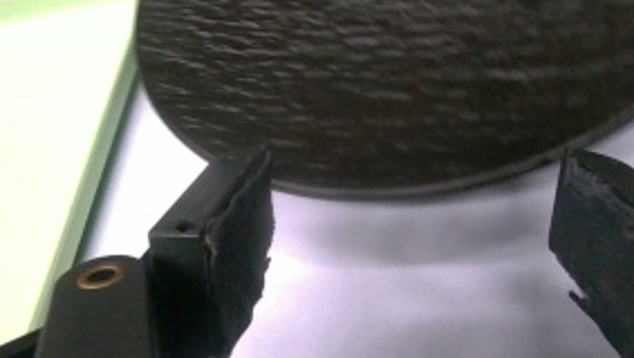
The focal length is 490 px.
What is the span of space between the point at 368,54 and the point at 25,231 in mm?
139

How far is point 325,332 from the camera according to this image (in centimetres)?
13.2

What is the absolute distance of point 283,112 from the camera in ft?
0.490

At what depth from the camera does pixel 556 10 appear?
5.32 inches

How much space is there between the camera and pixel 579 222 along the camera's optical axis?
83 mm

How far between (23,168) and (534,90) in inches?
7.52

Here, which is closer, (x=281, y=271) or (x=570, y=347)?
(x=570, y=347)

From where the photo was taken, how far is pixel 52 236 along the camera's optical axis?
0.182m

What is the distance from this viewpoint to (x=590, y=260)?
8.0 centimetres

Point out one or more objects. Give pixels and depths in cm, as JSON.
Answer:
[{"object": "dark plate", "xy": [451, 25], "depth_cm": 14.9}]

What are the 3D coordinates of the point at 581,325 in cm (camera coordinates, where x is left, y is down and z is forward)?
(-6.3, 3.5, 11.1)

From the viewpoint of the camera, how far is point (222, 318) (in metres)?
0.076

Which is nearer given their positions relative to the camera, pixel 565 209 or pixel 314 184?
pixel 565 209

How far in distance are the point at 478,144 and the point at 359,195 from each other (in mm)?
33

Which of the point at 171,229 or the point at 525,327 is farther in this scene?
the point at 525,327

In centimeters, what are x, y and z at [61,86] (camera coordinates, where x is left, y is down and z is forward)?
(10.9, -4.0, 21.8)

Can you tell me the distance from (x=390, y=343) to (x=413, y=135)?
2.13 inches

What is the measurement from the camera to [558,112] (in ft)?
0.380
